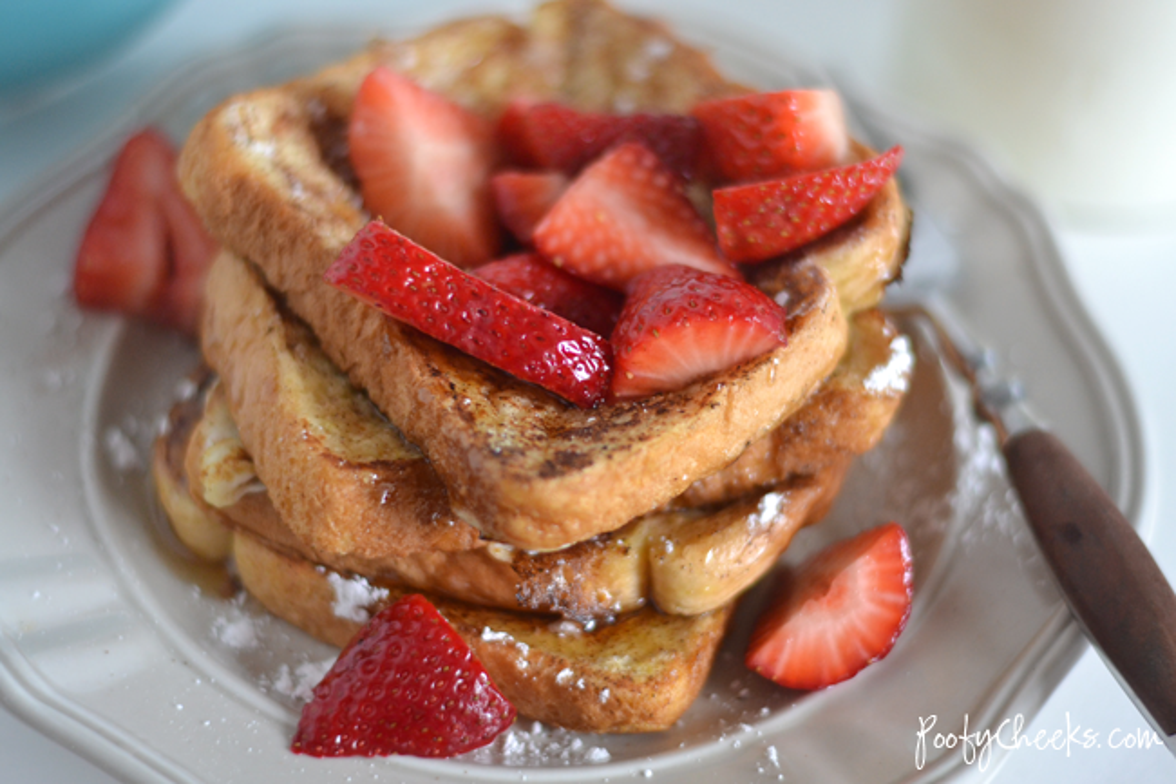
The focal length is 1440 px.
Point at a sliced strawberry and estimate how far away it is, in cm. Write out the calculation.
Pixel: (473, 315)
Edge pixels: (346, 250), (606, 381)
Size in pixels = sqrt((606 - 346)**2 + (381 - 250)**2) = 291 px
True size ~ 4.2 cm
Depth = focal length * true size / size in pixels = 1440 * 4.2 / 291 = 20.8 cm
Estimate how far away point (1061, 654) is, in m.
0.217
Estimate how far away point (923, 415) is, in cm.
26.5
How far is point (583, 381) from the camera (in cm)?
21.2
